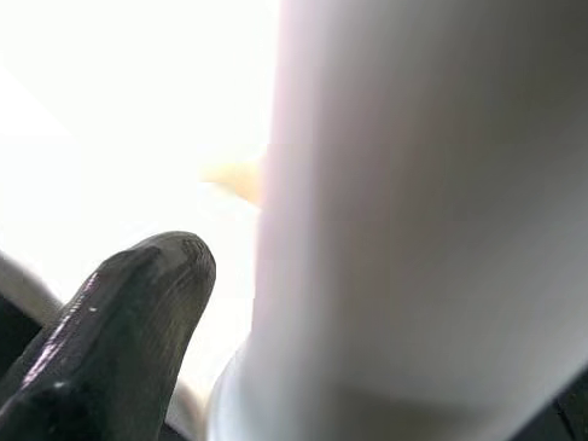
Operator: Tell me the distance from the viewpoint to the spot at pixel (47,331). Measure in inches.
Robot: 2.6 in
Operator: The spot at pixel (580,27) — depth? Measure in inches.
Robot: 2.6 in
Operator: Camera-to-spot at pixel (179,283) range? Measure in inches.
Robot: 3.1 in
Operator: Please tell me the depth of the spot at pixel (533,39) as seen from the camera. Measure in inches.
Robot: 2.9 in
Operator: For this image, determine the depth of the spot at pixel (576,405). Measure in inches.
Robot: 2.9 in
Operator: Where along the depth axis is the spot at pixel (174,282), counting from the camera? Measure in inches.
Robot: 3.0 in
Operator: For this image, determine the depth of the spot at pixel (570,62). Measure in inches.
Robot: 2.9 in
